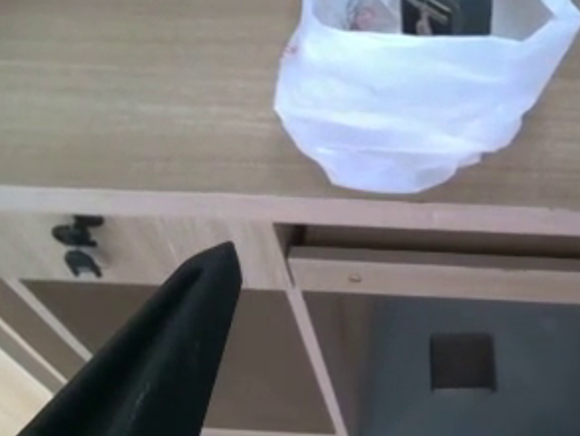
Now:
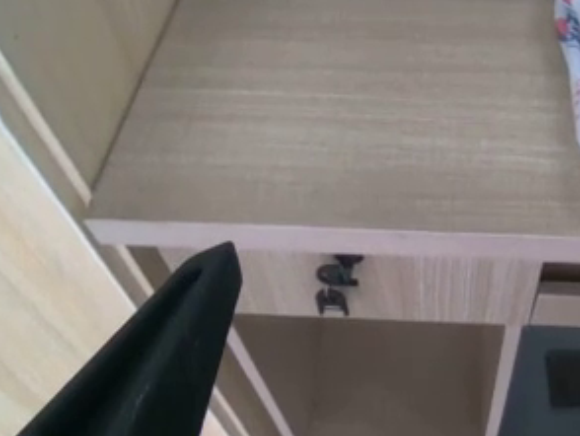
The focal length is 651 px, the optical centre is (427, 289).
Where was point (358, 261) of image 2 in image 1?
[98, 222]
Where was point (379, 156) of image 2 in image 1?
[111, 122]
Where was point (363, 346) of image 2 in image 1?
[238, 326]
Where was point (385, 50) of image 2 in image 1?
[149, 24]
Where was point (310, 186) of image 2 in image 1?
[37, 148]
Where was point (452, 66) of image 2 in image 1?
[208, 39]
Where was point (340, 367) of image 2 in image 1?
hidden
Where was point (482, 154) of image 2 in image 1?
[209, 120]
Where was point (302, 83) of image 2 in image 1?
[59, 55]
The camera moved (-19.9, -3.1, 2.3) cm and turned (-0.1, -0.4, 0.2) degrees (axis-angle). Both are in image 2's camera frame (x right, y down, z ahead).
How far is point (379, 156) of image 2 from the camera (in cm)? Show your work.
In image 1: (111, 122)
Lens distortion: small
With the camera's turn undone = (111, 122) rotated by (0.1, 0.4, -0.2) degrees = (116, 122)
Shift in x = 116 - 379 = -263 px
Pixels from centre = 116 - 427 = -311 px
Depth = (focal length * move right - pixels from centre * move ahead) / shift = (651 * (-19.9) - (-311) * 2.3) / (-263) = (-12954.9 - (-715.3)) / (-263) = -12239.6 / (-263) = 46.5 cm
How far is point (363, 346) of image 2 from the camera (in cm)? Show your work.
In image 1: (238, 326)
Lens distortion: small
With the camera's turn undone = (238, 326) rotated by (0.1, 0.4, -0.2) degrees = (243, 325)
Shift in x = 243 - 363 = -120 px
Pixels from centre = 243 - 427 = -184 px
Depth = (focal length * move right - pixels from centre * move ahead) / shift = (651 * (-19.9) - (-184) * 2.3) / (-120) = (-12954.9 - (-423.2)) / (-120) = -12531.7 / (-120) = 104.4 cm
